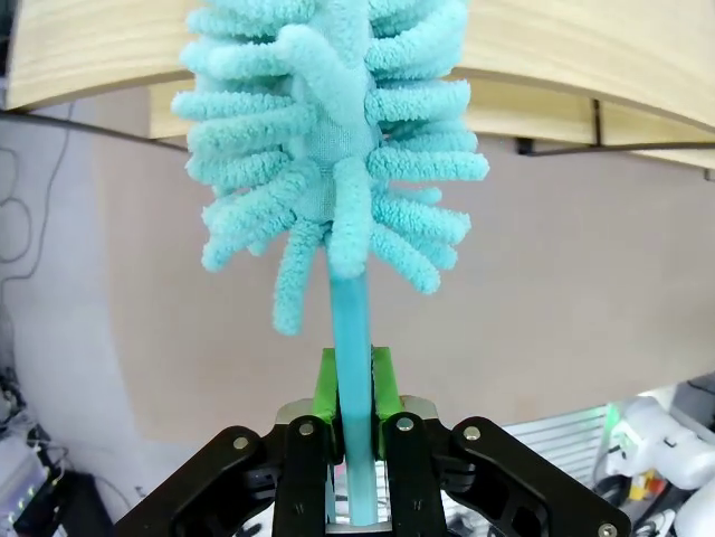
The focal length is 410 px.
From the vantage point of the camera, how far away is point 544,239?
51.2cm

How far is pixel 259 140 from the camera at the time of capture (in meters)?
0.088

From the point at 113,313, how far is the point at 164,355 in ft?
0.300

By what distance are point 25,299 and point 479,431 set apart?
184.4 centimetres

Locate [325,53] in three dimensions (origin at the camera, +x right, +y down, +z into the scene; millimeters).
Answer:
(-7, -45, 73)

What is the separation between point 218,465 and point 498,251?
1.573 ft

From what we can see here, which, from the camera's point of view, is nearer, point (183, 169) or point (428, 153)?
point (428, 153)

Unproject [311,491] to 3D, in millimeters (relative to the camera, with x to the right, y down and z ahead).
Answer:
(-11, 49, 83)

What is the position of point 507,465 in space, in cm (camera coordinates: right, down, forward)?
(3.7, 4.8, 9.0)

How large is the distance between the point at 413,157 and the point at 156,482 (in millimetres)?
1974

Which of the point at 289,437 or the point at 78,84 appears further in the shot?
the point at 78,84

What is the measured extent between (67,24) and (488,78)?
176 millimetres

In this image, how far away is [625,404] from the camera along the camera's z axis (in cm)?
76.2

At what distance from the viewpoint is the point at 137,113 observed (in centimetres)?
42.4

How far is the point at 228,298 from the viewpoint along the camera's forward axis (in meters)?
0.487

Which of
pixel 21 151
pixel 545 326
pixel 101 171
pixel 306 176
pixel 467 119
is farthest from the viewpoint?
pixel 21 151

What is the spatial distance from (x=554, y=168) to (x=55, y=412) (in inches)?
80.28

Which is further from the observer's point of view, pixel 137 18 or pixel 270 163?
pixel 137 18

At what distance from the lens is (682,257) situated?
0.546 meters

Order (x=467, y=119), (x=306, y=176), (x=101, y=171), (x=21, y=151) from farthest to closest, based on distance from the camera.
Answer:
(x=21, y=151) > (x=101, y=171) > (x=467, y=119) > (x=306, y=176)

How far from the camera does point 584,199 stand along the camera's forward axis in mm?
506

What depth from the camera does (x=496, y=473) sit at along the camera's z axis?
0.091 metres

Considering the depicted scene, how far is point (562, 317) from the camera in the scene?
0.542 m
